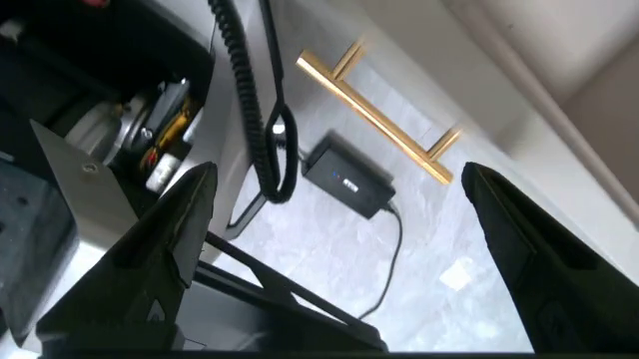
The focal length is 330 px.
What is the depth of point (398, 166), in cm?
78.0
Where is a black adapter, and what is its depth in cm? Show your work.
Pixel: (342, 173)
Edge pixels: (334, 197), (364, 157)
Size in the image = √((364 − 334)² + (197 − 157)²) = 50 px
Real size ≈ 12.4 cm
Depth = focal length × real size ÷ size in the image = 330 × 12.4 ÷ 50 = 81.8 cm
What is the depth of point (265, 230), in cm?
87.5
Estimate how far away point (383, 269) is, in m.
0.983
